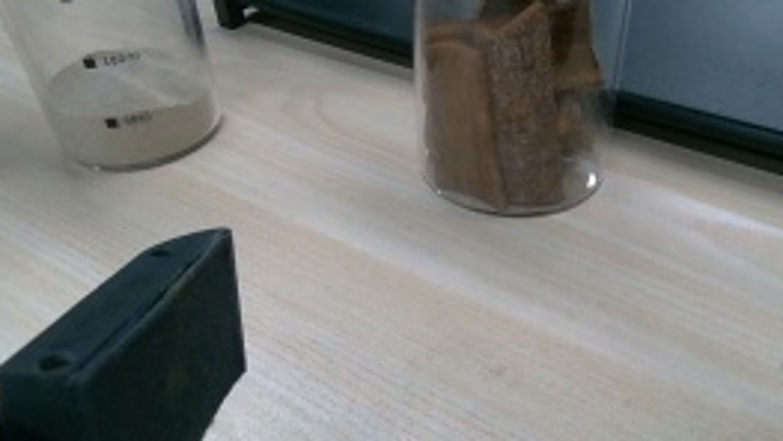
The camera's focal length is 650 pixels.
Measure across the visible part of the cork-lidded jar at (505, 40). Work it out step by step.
Real size ~ 5.8 cm
Endpoints: (415, 40), (620, 40)
Size in the image = 620 - 415 = 205 px
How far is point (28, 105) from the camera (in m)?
0.264
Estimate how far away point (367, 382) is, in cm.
15.4
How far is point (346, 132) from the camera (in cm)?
24.5
